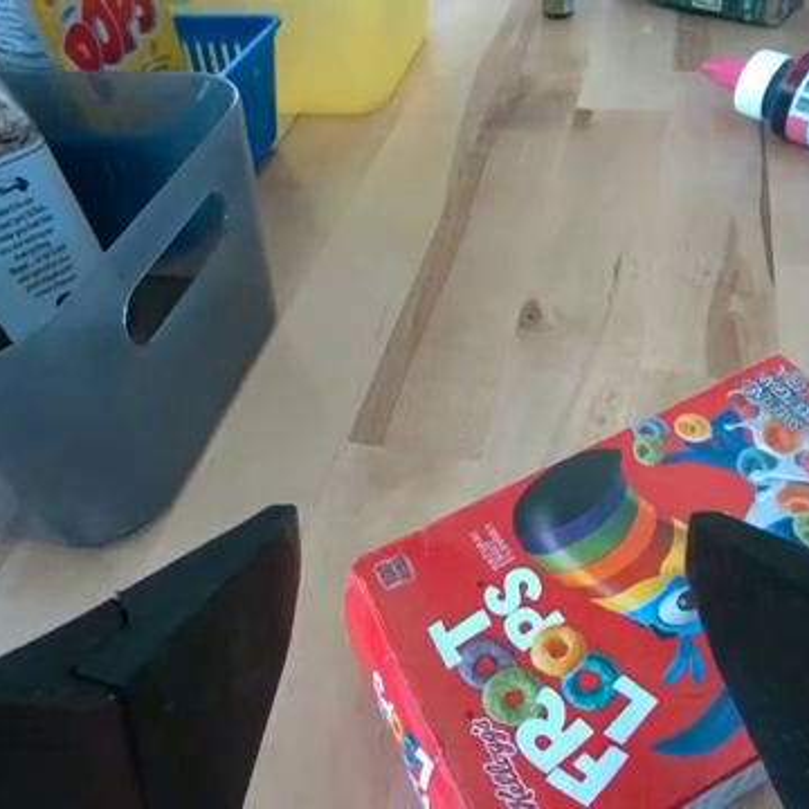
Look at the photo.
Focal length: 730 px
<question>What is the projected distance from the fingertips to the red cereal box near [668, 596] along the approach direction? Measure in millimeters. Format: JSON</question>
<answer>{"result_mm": 27}</answer>
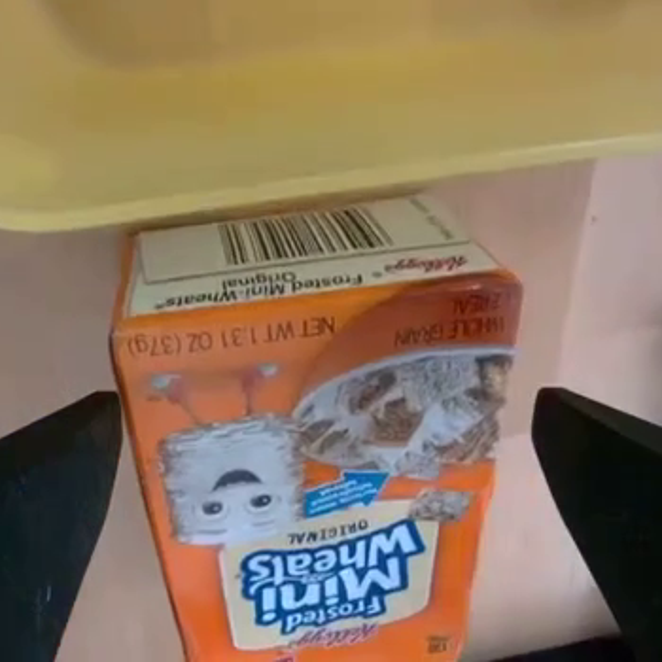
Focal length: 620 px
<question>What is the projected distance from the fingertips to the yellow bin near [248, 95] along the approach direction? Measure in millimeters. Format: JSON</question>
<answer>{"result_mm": 38}</answer>
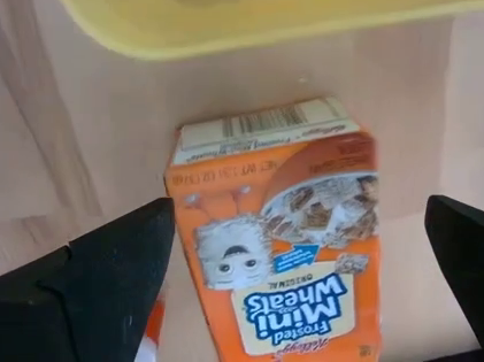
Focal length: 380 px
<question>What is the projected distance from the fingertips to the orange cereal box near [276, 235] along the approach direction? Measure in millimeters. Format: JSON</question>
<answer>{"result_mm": 24}</answer>
